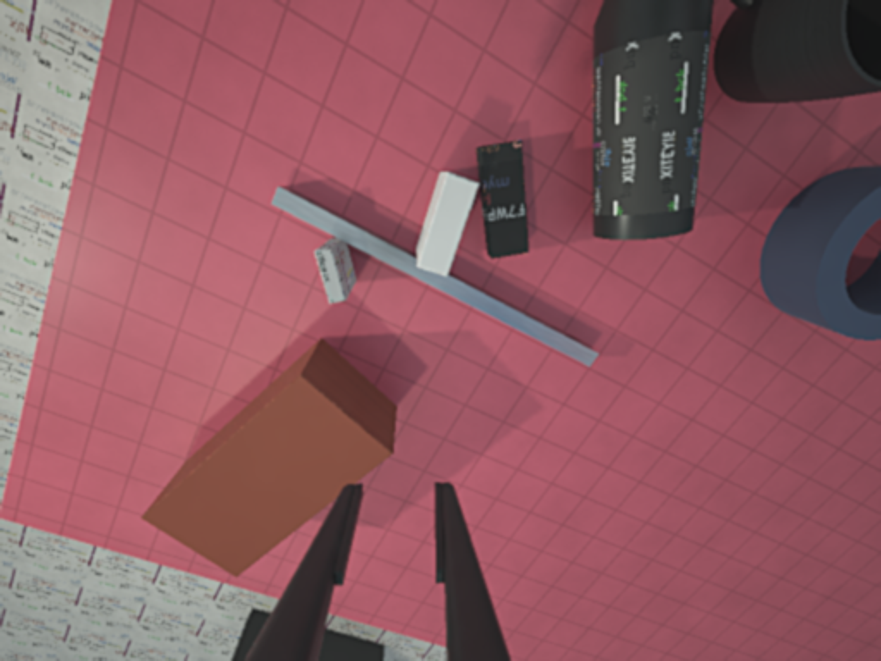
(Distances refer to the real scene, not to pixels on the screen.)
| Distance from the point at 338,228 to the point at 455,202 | 90 millimeters |
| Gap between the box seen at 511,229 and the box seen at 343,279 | 97 millimeters |
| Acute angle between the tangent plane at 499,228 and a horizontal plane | 0° |
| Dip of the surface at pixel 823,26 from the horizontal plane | 90° |
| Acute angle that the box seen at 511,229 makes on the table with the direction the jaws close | 82° |
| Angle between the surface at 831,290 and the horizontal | 0° |
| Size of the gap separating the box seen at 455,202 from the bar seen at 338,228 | 4 millimeters |
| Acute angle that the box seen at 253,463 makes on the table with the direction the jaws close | 41° |
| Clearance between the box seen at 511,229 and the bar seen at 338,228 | 24 millimeters |
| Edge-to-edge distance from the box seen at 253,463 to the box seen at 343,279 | 46 millimeters |
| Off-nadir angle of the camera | 21° |
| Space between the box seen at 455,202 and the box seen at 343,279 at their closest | 48 millimeters |
